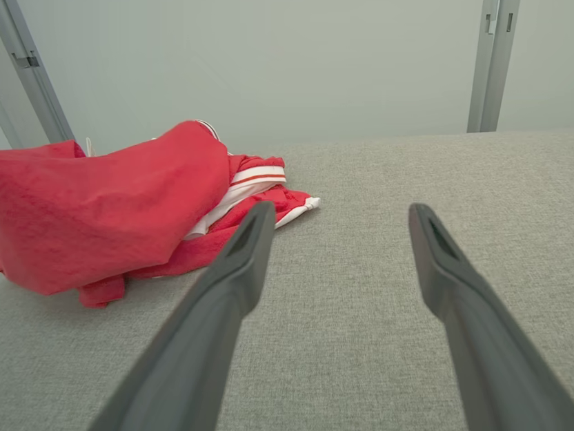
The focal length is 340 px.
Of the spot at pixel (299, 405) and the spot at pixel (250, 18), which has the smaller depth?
The spot at pixel (299, 405)
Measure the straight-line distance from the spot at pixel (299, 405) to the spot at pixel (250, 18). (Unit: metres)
0.708 m
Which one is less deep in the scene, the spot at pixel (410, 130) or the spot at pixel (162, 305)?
The spot at pixel (162, 305)
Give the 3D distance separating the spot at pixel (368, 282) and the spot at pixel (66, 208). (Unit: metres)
0.199 m
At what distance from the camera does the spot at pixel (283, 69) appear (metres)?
0.724 m
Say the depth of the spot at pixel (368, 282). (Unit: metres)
0.244 m
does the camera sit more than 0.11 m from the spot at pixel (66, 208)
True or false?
True
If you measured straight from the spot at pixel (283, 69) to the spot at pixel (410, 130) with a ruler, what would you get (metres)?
0.324 m
